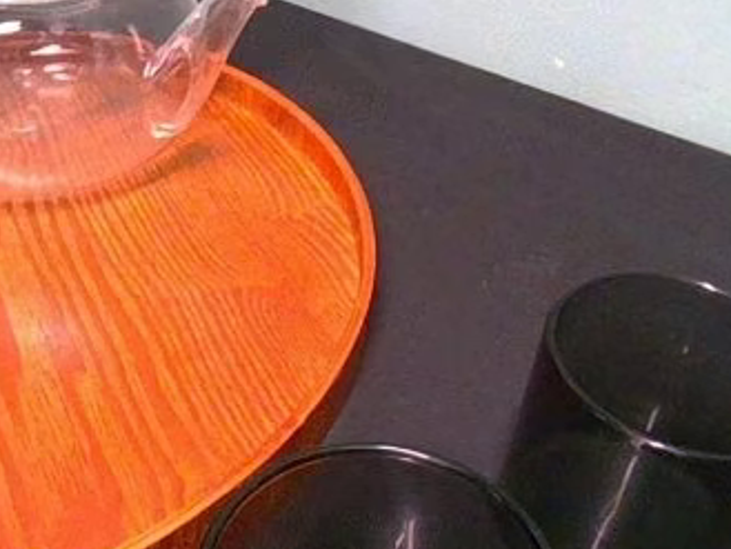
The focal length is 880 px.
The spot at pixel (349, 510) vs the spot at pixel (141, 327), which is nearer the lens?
spot at pixel (349, 510)
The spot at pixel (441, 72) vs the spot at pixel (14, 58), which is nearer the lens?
spot at pixel (14, 58)
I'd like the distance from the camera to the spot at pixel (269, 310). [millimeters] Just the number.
296
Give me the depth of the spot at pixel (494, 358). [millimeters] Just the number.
291
